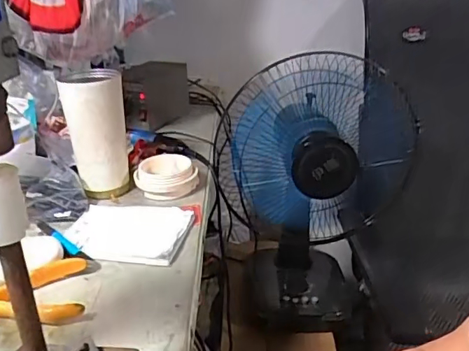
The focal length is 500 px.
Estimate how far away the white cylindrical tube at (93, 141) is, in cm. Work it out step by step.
Edges: (88, 70), (99, 198)
Physical span ≈ 17.8 cm
Span in pixels = √((99 - 88)² + (198 - 70)²) = 128 px
Distance from the camera = focal length · physical span / span in pixels = 500 · 17.8 / 128 = 69.5 cm
